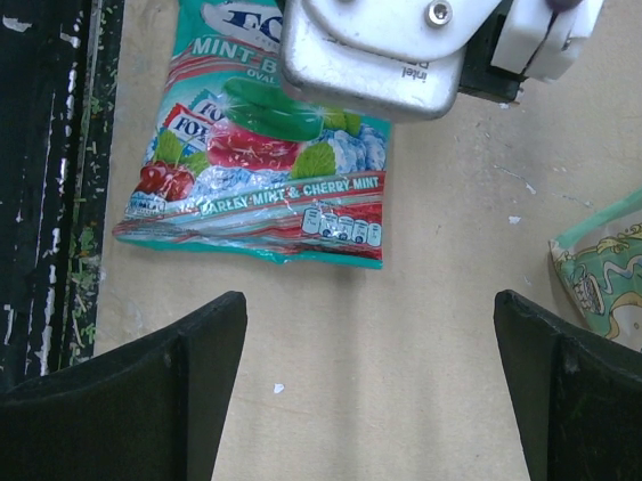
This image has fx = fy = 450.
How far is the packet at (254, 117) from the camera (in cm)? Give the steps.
Real span ~ 11.8 cm
Opposite edges: (160, 107), (389, 133)
Span in the image = sqrt((389 - 160)**2 + (133 - 107)**2) = 230 px
Distance = focal length * real span / span in the image = 450 * 11.8 / 230 = 23.1 cm
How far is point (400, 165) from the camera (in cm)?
26.2
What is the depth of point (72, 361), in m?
0.248
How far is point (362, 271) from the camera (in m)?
0.254
